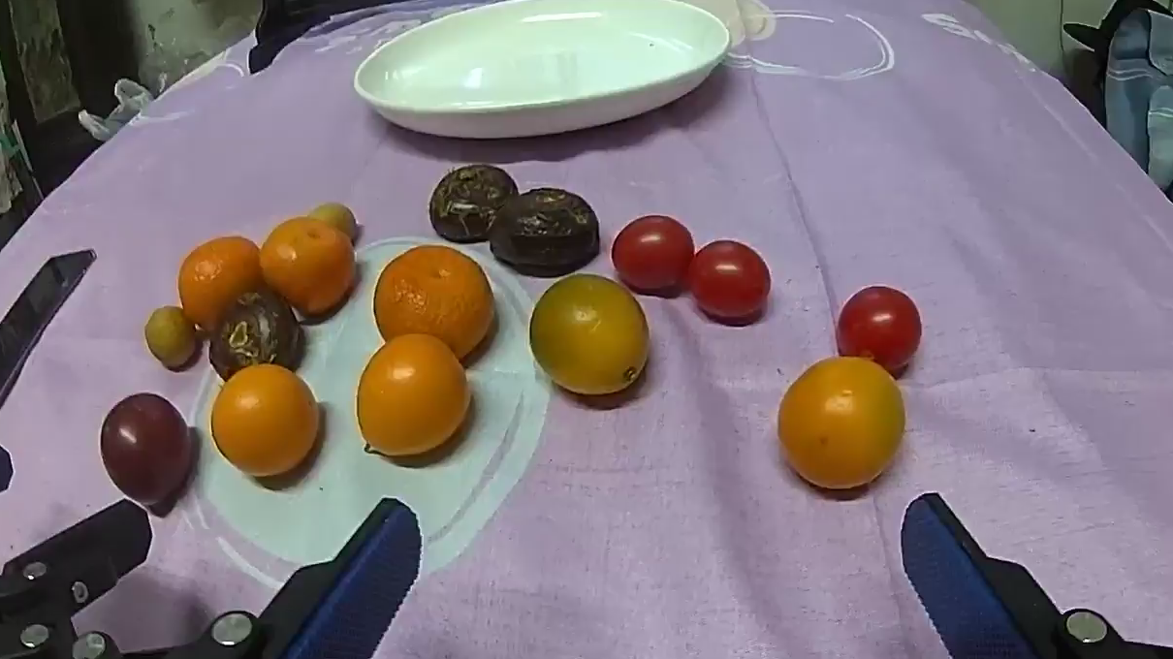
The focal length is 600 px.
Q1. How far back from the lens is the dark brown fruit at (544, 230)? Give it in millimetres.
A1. Roughly 230 millimetres.

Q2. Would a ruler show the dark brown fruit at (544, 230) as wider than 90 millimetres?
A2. nope

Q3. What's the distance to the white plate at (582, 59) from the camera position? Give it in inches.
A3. I'd say 16.0 inches.

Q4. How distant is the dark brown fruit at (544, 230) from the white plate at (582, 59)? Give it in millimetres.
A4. My estimate is 240 millimetres.

